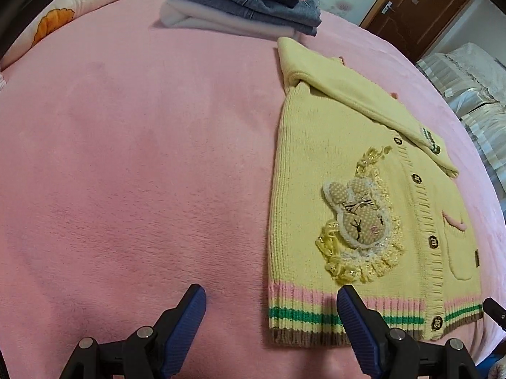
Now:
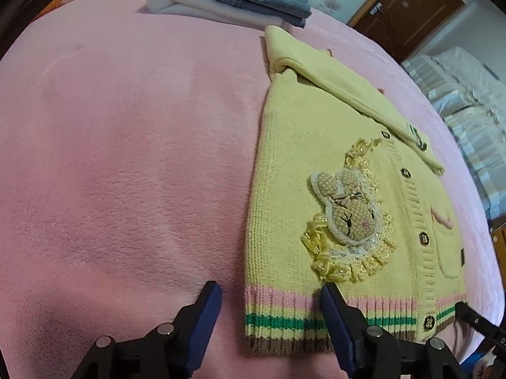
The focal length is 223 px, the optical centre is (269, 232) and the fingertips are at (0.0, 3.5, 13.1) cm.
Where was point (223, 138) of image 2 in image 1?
[242, 153]
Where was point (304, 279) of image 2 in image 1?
[320, 278]
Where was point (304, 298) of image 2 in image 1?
[321, 295]
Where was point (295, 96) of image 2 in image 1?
[308, 109]
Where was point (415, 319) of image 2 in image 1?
[422, 319]
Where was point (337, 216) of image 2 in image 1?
[347, 222]
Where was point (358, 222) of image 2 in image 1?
[367, 227]
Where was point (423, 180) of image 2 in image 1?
[435, 184]
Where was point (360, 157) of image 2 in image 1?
[371, 165]
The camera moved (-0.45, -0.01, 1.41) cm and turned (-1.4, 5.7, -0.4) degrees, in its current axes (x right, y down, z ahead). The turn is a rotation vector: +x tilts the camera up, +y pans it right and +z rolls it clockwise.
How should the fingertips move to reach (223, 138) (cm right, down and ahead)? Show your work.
Same point in image 1: (242, 153)
Lens distortion: small
Corrected for the turn = (242, 153) rotated by (1.4, -5.7, 0.4) degrees = (219, 145)
Disparity in y = 145 - 138 = 7 px, too small to triangulate
Estimated depth ~ 13.2 cm
Right of the camera ~ -2.9 cm
Down from the camera ~ -6.0 cm
Offset = (right, down, depth) - fingertips = (-2.9, -6.0, 13.2) - (0.0, 3.5, 13.1) = (-2.9, -9.5, 0.1) cm
Is that point where the fingertips would close? no
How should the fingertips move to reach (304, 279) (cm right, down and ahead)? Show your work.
Same point in image 1: (320, 278)
Lens distortion: small
Corrected for the turn = (320, 278) rotated by (1.4, -5.7, 0.4) degrees = (297, 272)
Disparity in x = 297 - 304 = -7 px, too small to triangulate
Estimated depth ~ 11.5 cm
Right of the camera = (x - centre x) * depth / focal length = (304 - 269) * 11.5 / 223 = 1.8 cm
Down from the camera = (y - centre y) * depth / focal length = (279 - 232) * 11.5 / 223 = 2.4 cm
Offset = (right, down, depth) - fingertips = (1.8, 2.4, 11.5) - (0.0, 3.5, 13.1) = (1.8, -1.1, -1.6) cm
Is that point where the fingertips would close? maybe
